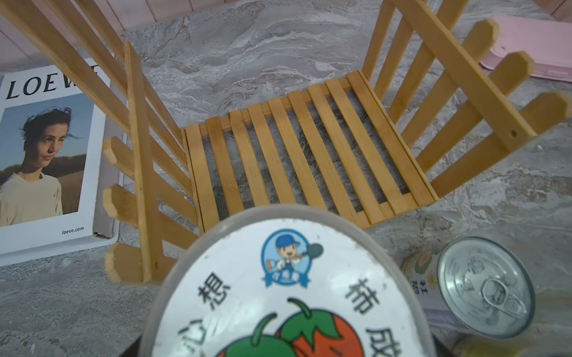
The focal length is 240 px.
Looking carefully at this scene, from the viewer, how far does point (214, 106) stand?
371 millimetres

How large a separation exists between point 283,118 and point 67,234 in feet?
0.928

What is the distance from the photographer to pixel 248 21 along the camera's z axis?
0.442 m

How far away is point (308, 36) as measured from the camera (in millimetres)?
423

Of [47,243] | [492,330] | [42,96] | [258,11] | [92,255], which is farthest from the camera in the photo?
[258,11]

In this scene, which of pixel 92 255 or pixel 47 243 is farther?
pixel 92 255

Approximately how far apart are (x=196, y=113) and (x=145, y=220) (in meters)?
0.246

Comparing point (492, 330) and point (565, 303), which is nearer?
point (492, 330)

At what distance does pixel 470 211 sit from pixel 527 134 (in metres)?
0.156

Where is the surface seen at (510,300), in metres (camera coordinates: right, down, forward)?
(0.182, 0.093, 0.193)

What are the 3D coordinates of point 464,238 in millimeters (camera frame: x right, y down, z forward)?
(159, 51, 213)

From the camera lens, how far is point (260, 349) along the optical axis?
0.208 ft

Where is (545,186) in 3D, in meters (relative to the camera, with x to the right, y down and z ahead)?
(0.336, 0.010, 0.312)

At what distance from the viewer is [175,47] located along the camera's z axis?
424 millimetres

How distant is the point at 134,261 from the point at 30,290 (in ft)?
0.890

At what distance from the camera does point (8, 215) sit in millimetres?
274

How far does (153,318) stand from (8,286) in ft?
1.231

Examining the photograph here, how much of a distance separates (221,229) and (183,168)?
28.4cm

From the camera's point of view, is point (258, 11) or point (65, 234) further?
point (258, 11)

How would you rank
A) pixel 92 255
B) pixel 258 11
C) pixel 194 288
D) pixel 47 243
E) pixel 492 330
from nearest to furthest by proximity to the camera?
pixel 194 288 < pixel 492 330 < pixel 47 243 < pixel 92 255 < pixel 258 11

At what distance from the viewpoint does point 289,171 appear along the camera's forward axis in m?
0.324

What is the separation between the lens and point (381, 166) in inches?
11.82

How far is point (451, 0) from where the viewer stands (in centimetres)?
20.3
